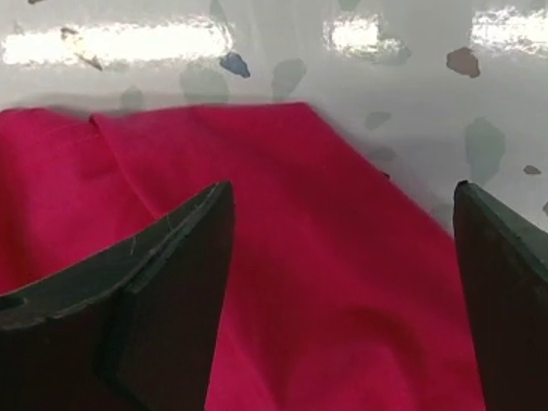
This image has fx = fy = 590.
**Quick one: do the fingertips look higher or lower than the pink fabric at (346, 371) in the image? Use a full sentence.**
The fingertips are higher in the image.

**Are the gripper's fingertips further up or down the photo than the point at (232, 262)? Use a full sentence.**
In the photo, the gripper's fingertips appear further up.

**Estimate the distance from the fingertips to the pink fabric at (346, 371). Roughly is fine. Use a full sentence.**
The separation between the fingertips and the pink fabric at (346, 371) measures 3 in.

